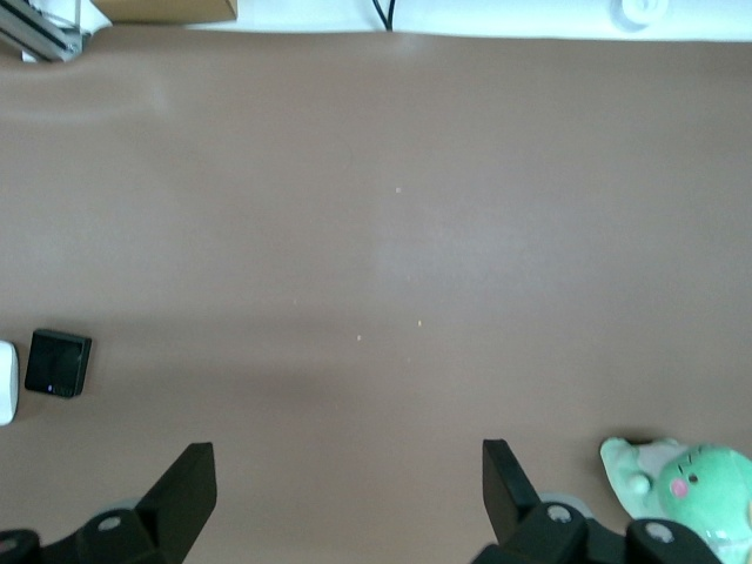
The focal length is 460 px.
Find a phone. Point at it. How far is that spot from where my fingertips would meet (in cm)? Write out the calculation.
Where the fingertips would meet: at (348, 449), depth: about 16.4 cm
Phone: at (60, 363), depth: about 60.0 cm
Ahead = object depth - fingertip depth = 60.0 - 16.4 = 43.6 cm
Right of the fingertips: about -41.3 cm
Down from the fingertips: about 4.7 cm
Total distance = sqrt(ahead^2 + right^2 + down^2) = sqrt(43.6^2 + (-41.3)^2 + 4.7^2) = 60.2 cm
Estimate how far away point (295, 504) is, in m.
0.61
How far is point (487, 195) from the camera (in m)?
0.60
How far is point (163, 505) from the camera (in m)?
0.11
